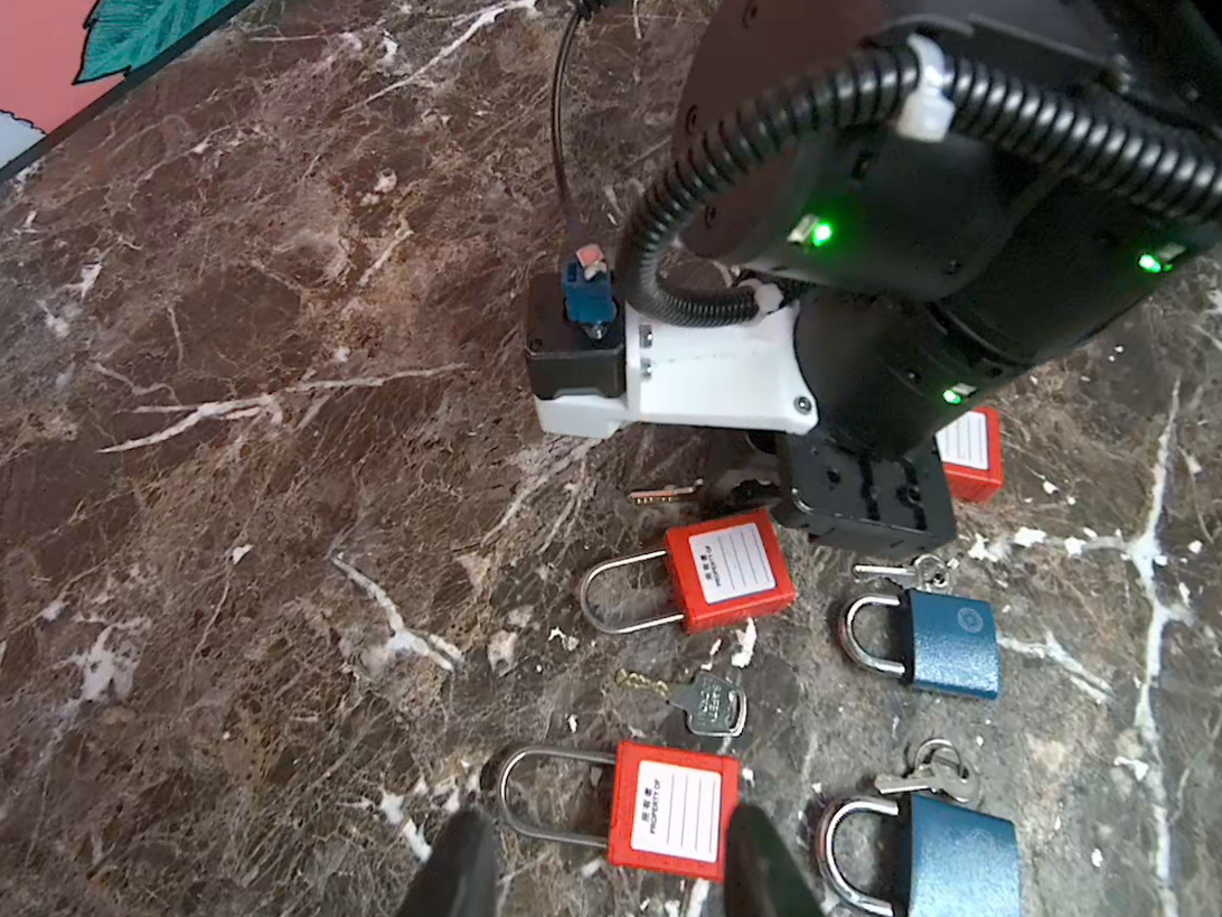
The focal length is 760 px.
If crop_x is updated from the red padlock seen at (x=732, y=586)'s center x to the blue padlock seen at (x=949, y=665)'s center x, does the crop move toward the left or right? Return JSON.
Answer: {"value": "right"}
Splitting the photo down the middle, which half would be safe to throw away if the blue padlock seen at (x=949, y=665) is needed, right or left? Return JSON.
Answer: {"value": "left"}
